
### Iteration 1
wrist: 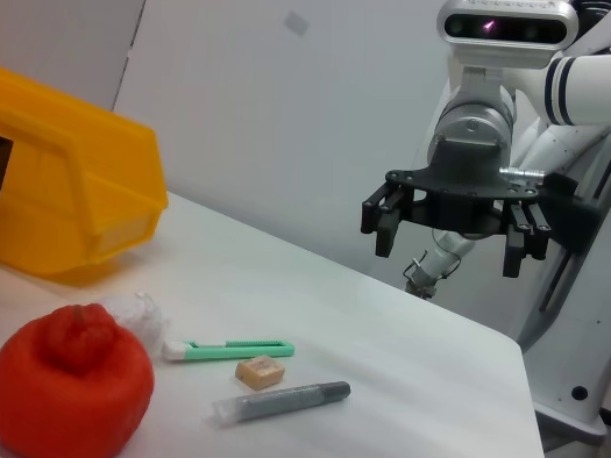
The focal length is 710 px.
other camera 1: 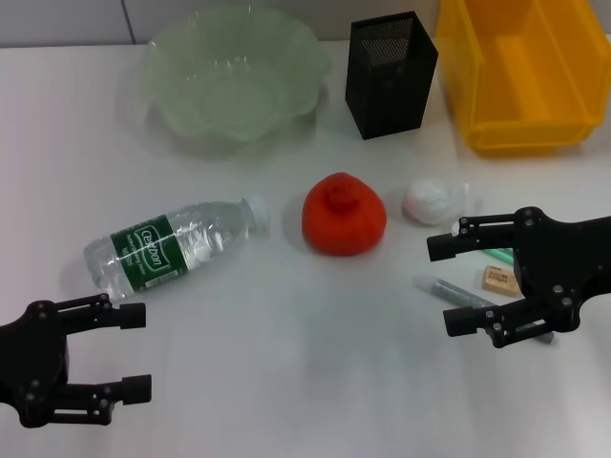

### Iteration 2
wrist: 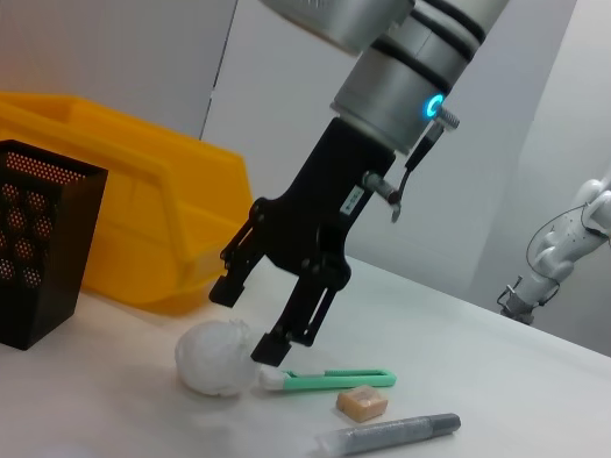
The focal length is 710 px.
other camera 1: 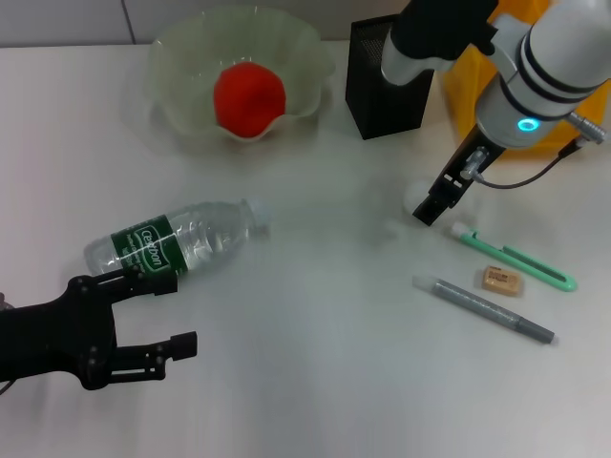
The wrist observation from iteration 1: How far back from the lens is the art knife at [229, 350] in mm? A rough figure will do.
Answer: 532
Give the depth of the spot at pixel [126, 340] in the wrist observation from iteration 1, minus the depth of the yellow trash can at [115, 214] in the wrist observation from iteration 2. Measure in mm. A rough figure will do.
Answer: -154
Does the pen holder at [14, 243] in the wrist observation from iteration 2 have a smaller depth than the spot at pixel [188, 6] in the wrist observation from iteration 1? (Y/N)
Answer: Y
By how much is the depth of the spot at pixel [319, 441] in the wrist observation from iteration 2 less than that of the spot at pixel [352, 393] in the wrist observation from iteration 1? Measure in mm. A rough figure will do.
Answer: 125
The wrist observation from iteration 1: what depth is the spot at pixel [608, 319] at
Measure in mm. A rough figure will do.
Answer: 2297
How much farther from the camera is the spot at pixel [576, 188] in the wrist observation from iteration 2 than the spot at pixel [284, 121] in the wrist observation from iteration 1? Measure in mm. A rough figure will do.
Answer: 1616
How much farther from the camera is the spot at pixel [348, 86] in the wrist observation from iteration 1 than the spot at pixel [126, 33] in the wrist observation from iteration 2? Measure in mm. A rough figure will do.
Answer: 190
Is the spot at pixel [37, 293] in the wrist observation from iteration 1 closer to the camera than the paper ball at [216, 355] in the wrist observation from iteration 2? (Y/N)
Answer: N
